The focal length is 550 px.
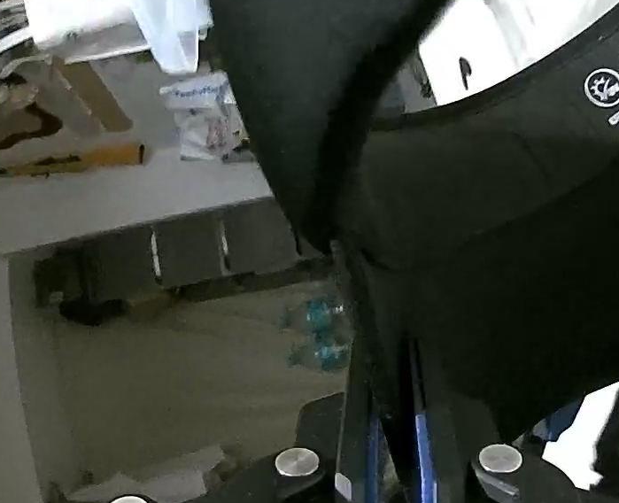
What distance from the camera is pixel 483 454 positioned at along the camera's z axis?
81 millimetres

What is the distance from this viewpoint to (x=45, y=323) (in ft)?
7.656

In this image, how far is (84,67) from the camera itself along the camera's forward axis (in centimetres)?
159.2

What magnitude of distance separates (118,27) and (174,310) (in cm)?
167.3

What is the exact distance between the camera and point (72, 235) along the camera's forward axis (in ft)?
7.222

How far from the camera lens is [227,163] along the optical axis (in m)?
2.202

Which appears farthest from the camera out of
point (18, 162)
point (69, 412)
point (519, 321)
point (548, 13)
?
point (69, 412)

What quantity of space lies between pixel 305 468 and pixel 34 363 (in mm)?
2529

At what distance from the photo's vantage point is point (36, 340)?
7.449 ft

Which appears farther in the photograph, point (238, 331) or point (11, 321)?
point (238, 331)

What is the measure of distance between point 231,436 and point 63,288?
1.030m

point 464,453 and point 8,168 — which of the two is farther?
point 8,168

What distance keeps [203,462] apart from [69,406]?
0.753m

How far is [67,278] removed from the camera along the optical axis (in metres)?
2.275

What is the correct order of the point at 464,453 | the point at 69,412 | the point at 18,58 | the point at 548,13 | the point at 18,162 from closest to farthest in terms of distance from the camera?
the point at 464,453 → the point at 548,13 → the point at 18,58 → the point at 18,162 → the point at 69,412

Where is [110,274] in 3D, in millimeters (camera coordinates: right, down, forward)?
(-869, 106, 2267)

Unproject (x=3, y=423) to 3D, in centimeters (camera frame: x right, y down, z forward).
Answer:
(-136.2, 76.1, 205.0)

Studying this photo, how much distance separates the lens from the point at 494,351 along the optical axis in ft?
0.526

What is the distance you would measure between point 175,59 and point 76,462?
101.95 inches

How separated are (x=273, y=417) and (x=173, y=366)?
533mm

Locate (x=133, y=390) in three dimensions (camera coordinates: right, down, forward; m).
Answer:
(-0.857, 0.669, 2.477)

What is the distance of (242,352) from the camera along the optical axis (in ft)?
8.515

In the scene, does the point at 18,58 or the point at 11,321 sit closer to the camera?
the point at 18,58
